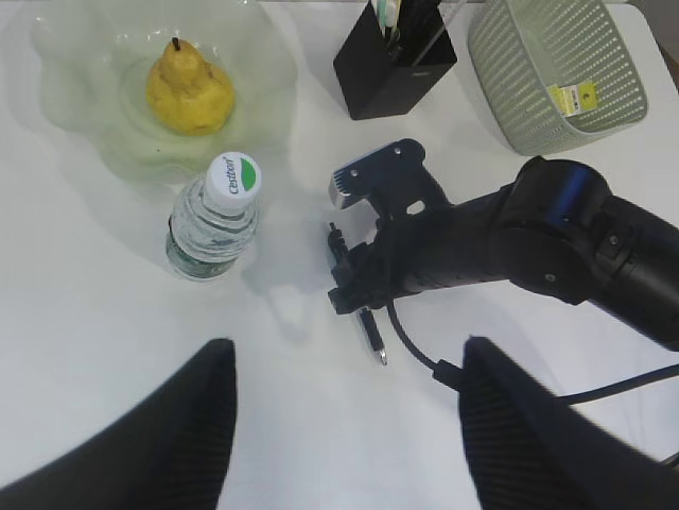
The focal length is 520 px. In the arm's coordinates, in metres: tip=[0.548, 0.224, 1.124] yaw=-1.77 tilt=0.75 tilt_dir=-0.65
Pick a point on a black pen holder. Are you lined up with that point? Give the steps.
Black pen holder: pixel (393, 69)
Where the gripper would land if lowered vertically: (185, 390)
Offset right in the image ≈ 0.150 m
Offset up in the image ≈ 0.284 m
Image right, in the arm's axes = (cos(yaw), sin(yaw)) = (cos(-1.77), sin(-1.77)) = (-0.198, -0.980)
Image up, in the arm's axes = (-sin(yaw), cos(yaw)) = (0.980, -0.198)
Move = offset right × image right + offset up × image up = 0.150 × (-0.198, -0.980) + 0.284 × (0.980, -0.198) = (0.249, -0.203) m
Goal = tip + move = (0.548, 0.224) + (0.249, -0.203) = (0.797, 0.021) m
Length of the move = √(0.249² + (-0.203)²) = 0.321 m
Lined up (within 0.02 m)? 0.321 ≥ 0.02, so no
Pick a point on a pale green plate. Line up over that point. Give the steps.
Pale green plate: pixel (80, 116)
Where the gripper would land if lowered vertically: (185, 390)
Offset right in the image ≈ -0.105 m
Offset up in the image ≈ 0.216 m
Image right, in the arm's axes = (cos(yaw), sin(yaw)) = (cos(-1.77), sin(-1.77)) = (-0.198, -0.980)
Image up, in the arm's axes = (-sin(yaw), cos(yaw)) = (0.980, -0.198)
Move = offset right × image right + offset up × image up = -0.105 × (-0.198, -0.980) + 0.216 × (0.980, -0.198) = (0.232, 0.060) m
Goal = tip + move = (0.548, 0.224) + (0.232, 0.060) = (0.780, 0.284) m
Length of the move = √(0.232² + 0.060²) = 0.240 m
Already lined up (within 0.02 m)? 0.240 ≥ 0.02, so no
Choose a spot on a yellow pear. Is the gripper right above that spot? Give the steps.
Yellow pear: pixel (189, 90)
Where the gripper would land if lowered vertically: (185, 390)
Offset right in the image ≈ -0.024 m
Offset up in the image ≈ 0.240 m
Image right, in the arm's axes = (cos(yaw), sin(yaw)) = (cos(-1.77), sin(-1.77)) = (-0.198, -0.980)
Image up, in the arm's axes = (-sin(yaw), cos(yaw)) = (0.980, -0.198)
Move = offset right × image right + offset up × image up = -0.024 × (-0.198, -0.980) + 0.240 × (0.980, -0.198) = (0.240, -0.024) m
Goal = tip + move = (0.548, 0.224) + (0.240, -0.024) = (0.788, 0.200) m
Length of the move = √(0.240² + (-0.024)²) = 0.241 m
Lined up (within 0.02 m)? 0.241 ≥ 0.02, so no
